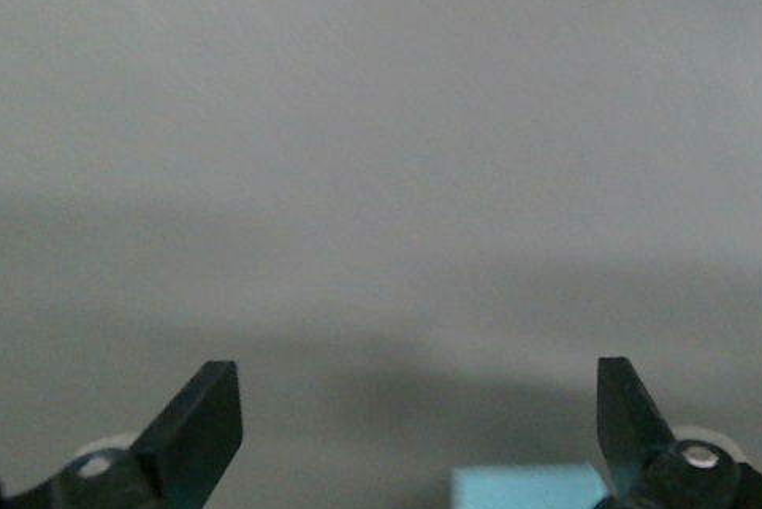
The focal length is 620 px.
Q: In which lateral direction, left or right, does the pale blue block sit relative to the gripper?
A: right
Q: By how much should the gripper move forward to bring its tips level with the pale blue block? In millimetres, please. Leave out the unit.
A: 32
